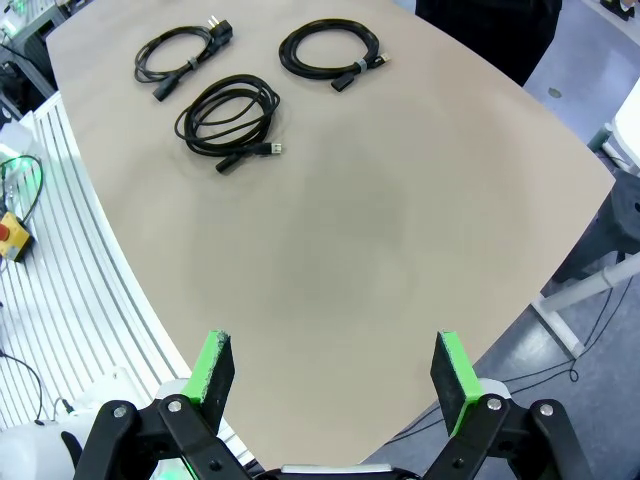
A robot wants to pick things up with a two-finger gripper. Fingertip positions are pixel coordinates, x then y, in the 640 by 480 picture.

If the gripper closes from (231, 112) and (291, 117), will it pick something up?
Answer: Yes

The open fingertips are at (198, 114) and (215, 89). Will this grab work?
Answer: No

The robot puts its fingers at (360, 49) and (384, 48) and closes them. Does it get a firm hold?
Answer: Yes

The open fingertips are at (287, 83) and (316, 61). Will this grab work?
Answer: Yes

